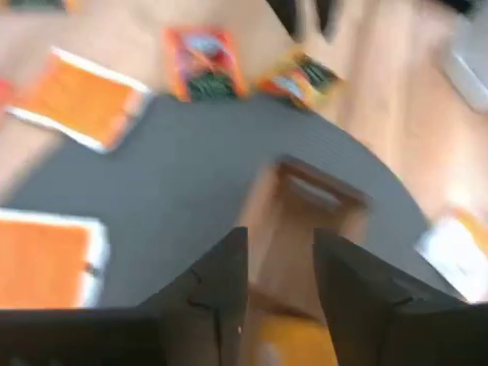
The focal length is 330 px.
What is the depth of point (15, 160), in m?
0.227
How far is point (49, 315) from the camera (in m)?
0.034
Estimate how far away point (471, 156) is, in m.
0.353
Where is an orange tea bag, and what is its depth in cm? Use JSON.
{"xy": [83, 101], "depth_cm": 25.0}
